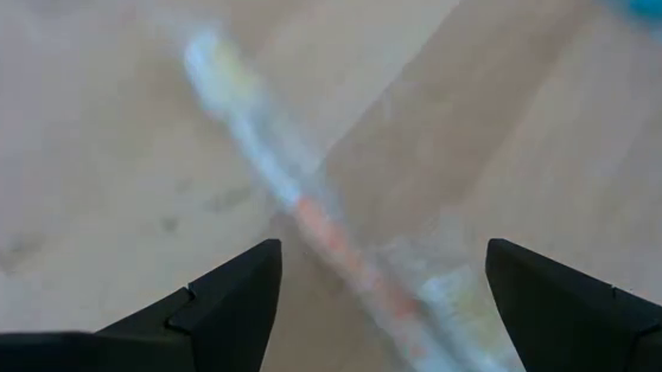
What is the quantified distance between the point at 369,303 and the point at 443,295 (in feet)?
0.081

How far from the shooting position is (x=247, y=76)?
0.139 metres

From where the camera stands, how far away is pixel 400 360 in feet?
0.382

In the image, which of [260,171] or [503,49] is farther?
[503,49]

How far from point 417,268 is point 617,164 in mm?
94

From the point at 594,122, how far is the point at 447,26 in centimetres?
7.1

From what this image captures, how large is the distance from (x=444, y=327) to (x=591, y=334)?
6.0cm

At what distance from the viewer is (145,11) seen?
142 mm

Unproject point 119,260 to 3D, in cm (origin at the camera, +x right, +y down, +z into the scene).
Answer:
(-6.3, 2.2, 11.7)

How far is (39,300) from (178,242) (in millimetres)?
40

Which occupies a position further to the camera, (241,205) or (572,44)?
(572,44)

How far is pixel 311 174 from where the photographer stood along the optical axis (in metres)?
0.131

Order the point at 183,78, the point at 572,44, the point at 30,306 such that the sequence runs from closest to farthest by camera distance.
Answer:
the point at 30,306 → the point at 183,78 → the point at 572,44

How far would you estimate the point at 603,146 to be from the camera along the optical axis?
147 mm

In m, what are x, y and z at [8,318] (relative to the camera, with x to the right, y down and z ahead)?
(-0.089, 0.037, 0.110)

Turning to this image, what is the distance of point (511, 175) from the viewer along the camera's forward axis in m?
0.139

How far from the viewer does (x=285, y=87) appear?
13.9 centimetres

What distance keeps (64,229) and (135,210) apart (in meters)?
0.020

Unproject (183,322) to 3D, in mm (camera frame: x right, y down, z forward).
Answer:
(-24, 22, 63)

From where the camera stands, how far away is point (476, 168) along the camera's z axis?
138mm

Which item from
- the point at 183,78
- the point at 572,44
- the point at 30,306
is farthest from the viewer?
the point at 572,44

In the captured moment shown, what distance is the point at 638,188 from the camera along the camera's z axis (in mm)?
143
